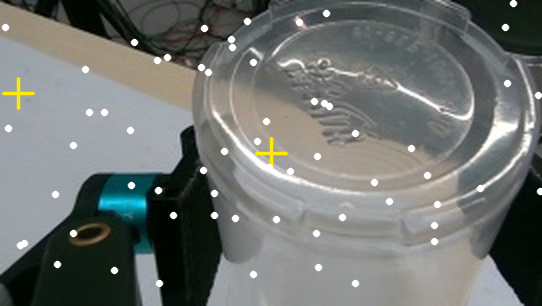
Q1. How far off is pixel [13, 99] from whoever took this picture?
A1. 18.4 inches

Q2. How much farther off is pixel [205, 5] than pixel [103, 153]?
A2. 57.1 inches

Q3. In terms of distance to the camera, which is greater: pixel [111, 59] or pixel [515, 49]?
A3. pixel [515, 49]

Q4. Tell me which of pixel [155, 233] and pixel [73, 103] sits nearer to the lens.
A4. pixel [155, 233]

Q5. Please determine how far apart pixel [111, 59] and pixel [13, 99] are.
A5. 4.8 inches

